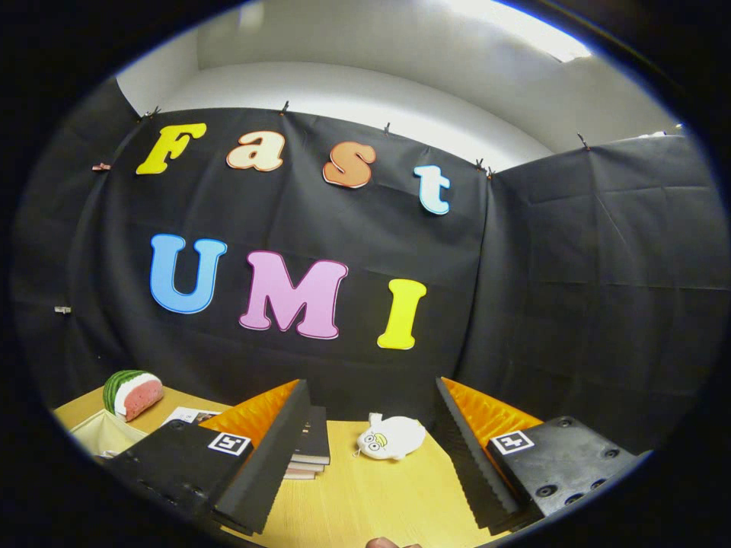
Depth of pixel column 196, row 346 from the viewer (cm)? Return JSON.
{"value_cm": 74.7}
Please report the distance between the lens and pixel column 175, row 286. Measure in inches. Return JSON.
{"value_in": 29.3}
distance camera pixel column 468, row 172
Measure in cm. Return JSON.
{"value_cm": 112.7}
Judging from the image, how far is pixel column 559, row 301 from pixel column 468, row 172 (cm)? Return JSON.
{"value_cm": 85.1}
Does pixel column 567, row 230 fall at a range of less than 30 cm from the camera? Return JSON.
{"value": false}
